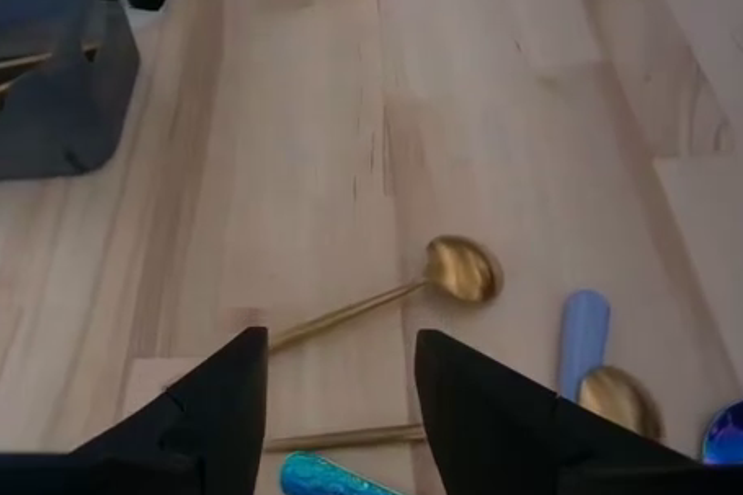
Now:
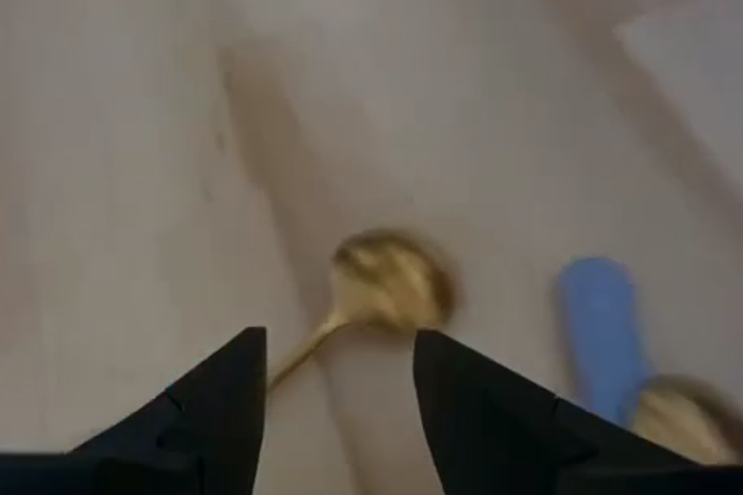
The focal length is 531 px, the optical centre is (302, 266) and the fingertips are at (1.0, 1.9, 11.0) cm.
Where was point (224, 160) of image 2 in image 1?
[371, 172]
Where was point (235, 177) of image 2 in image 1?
[376, 182]
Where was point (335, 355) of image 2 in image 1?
[412, 303]
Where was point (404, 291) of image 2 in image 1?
[466, 277]
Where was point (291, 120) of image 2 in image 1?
[423, 157]
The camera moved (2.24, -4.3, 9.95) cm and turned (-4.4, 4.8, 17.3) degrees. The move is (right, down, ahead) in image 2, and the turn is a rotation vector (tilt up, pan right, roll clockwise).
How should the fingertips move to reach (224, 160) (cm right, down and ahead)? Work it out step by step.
In image 1: (371, 172)
Lens distortion: small
Corrected for the turn = (371, 172) rotated by (4.4, -4.8, -17.3) degrees = (290, 121)
Shift in x = 290 - 224 = 66 px
Pixels from centre = 290 - 302 = -12 px
Depth = (focal length × move right - pixels from centre × move ahead) / shift = (531 × 2.24 - (-12) × 9.95) / 66 = (1189.44 - (-119.4)) / 66 = 1308.84 / 66 = 19.8 cm
Right of the camera = (x - centre x) × depth / focal length = (224 - 302) × 19.8 / 531 = -2.9 cm
Down from the camera = (y - centre y) × depth / focal length = (160 - 266) × 19.8 / 531 = -4.0 cm
Offset = (right, down, depth) - fingertips = (-2.9, -4.0, 19.8) - (1.0, 1.9, 11.0) = (-3.9, -5.9, 8.8) cm
Between the fingers? no
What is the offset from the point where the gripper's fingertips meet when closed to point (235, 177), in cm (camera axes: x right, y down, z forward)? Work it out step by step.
In image 1: (376, 182)
Lens distortion: small
Corrected for the turn = (376, 182) rotated by (4.4, -4.8, -17.3) degrees = (298, 129)
Shift in x = 298 - 235 = 63 px
Pixels from centre = 298 - 302 = -4 px
Depth = (focal length × move right - pixels from centre × move ahead) / shift = (531 × 2.24 - (-4) × 9.95) / 63 = (1189.44 - (-39.8)) / 63 = 1229.24 / 63 = 19.5 cm
Right of the camera = (x - centre x) × depth / focal length = (235 - 302) × 19.5 / 531 = -2.5 cm
Down from the camera = (y - centre y) × depth / focal length = (177 - 266) × 19.5 / 531 = -3.3 cm
Offset = (right, down, depth) - fingertips = (-2.5, -3.3, 19.5) - (1.0, 1.9, 11.0) = (-3.5, -5.2, 8.5) cm
Between the fingers? no
